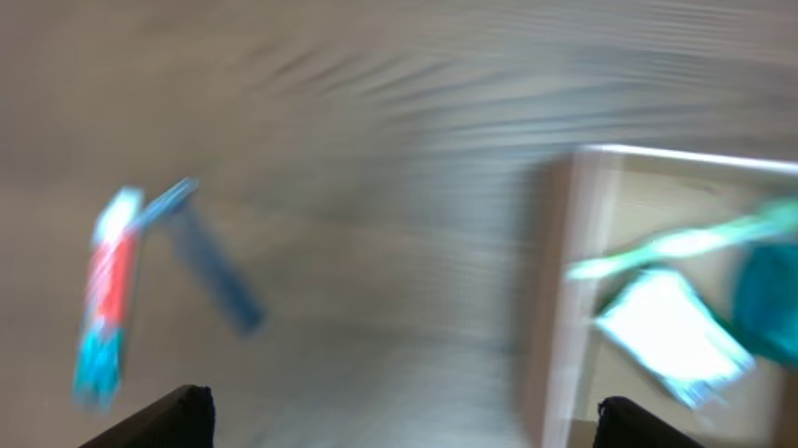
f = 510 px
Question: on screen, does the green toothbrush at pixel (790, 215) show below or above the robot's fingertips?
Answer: Above.

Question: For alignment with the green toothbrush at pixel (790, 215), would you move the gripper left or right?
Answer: Right.

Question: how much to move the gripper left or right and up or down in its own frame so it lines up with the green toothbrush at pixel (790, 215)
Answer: Right by 27 cm / down by 7 cm.

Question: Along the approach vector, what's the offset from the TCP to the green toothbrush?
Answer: 25 cm.

